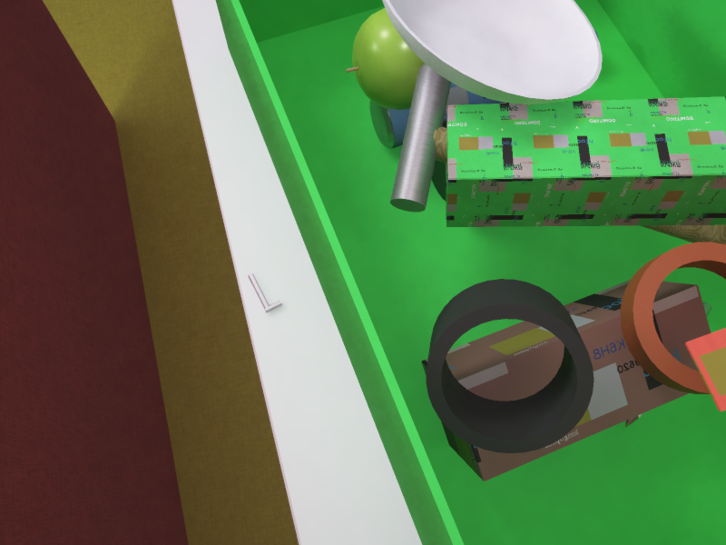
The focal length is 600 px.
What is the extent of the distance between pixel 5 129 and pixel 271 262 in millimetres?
632

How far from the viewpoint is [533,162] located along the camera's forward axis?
41.4cm

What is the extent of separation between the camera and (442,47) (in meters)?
0.455

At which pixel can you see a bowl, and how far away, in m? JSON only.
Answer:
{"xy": [503, 45], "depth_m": 0.484}

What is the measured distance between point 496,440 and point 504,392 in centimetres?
6.0

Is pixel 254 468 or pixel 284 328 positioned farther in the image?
pixel 254 468

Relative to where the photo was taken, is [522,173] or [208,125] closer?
[522,173]

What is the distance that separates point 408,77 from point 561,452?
0.323 m

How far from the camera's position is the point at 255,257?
21.40 inches

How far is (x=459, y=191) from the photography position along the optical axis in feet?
1.404

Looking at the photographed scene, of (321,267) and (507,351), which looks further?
(321,267)

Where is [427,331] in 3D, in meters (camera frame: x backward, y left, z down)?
(-0.519, -0.056, 0.051)

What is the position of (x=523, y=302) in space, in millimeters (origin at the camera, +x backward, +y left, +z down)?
(-335, -89, 17)

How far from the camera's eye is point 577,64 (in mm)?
466

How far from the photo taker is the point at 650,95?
614 millimetres

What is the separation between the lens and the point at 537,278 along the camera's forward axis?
0.539 m

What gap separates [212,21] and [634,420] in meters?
0.562

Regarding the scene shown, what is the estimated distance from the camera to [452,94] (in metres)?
0.548

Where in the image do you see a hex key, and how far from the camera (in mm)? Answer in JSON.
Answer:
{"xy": [261, 295], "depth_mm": 526}
